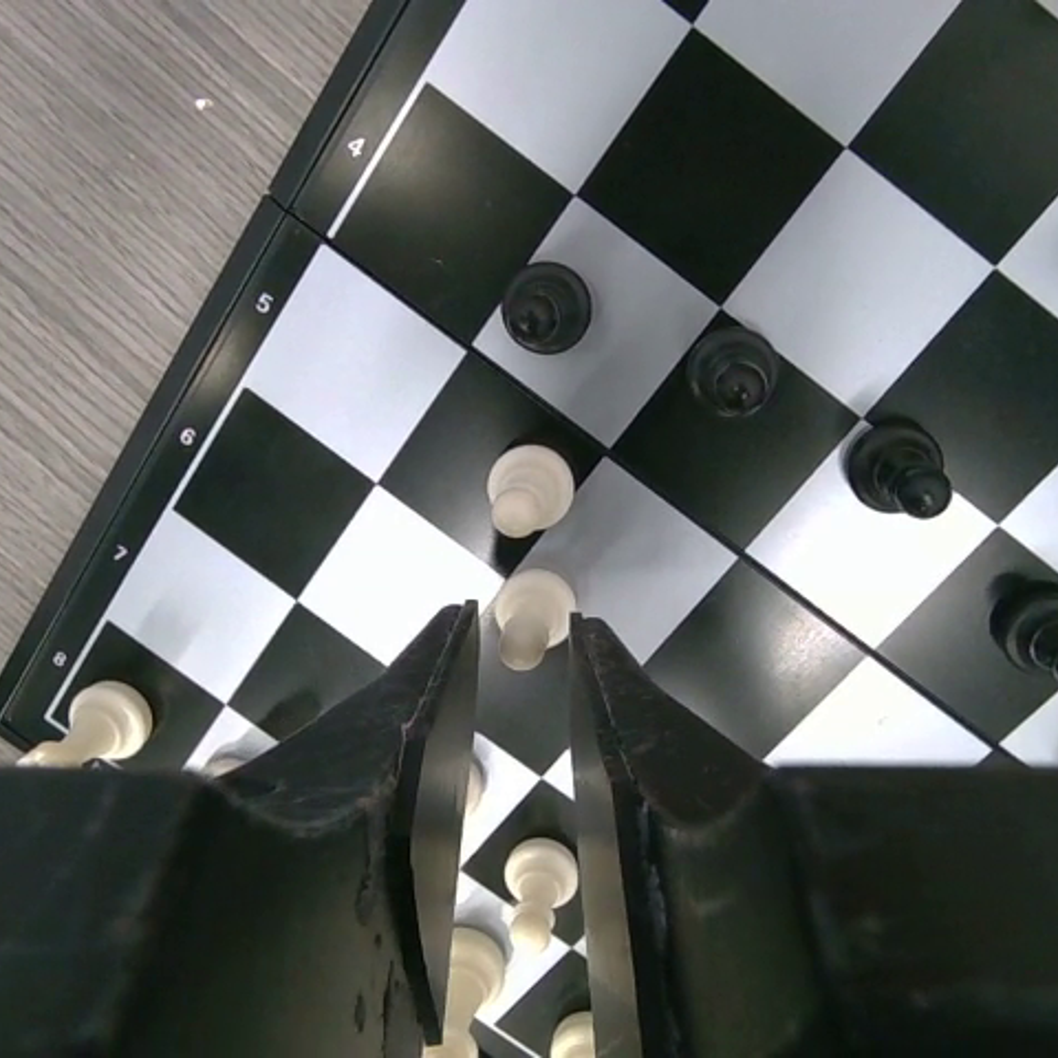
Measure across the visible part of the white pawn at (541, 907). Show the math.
True size ≈ 2.3 cm
Edges: (541, 838), (541, 951)
Size in pixels = 951 − 838 = 113 px
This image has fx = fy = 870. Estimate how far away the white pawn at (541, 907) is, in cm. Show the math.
Depth = focal length × true size / size in pixels = 870 × 2.3 / 113 = 17.7 cm
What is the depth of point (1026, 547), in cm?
15.1
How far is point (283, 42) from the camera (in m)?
0.160
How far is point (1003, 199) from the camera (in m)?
0.136
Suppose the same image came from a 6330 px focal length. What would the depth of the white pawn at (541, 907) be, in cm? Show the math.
Depth = focal length × true size / size in pixels = 6330 × 2.3 / 113 = 128.8 cm
